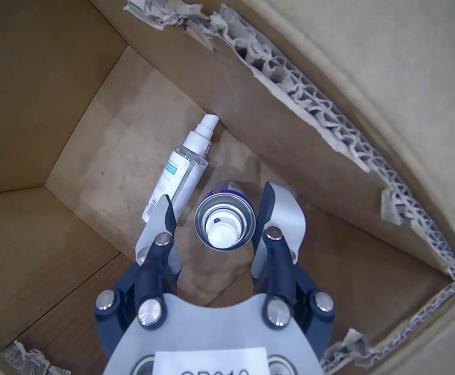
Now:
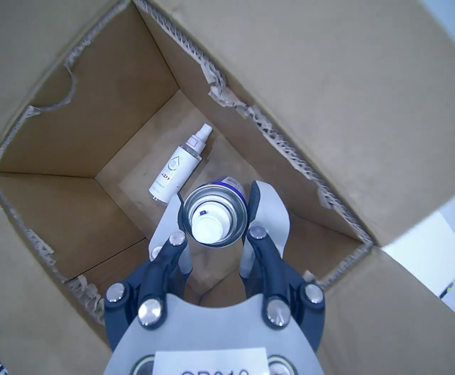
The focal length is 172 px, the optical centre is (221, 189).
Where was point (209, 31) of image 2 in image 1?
out of view
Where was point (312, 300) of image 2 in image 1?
on the gripper
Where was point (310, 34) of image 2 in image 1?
out of view
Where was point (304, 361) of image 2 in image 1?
on the gripper
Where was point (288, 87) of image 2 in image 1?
out of view
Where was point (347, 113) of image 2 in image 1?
out of view
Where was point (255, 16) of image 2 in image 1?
out of view
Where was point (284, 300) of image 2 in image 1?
on the gripper
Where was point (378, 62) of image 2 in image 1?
out of view
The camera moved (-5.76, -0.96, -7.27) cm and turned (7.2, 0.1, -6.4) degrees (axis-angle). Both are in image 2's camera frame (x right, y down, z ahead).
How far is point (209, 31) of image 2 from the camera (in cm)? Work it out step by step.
Match in image 1: out of view, so can't triangulate
Depth ≈ 12.6 cm
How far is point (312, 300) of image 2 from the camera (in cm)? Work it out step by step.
Match in image 1: it moves with the camera, so can't triangulate
Depth ≈ 6.7 cm
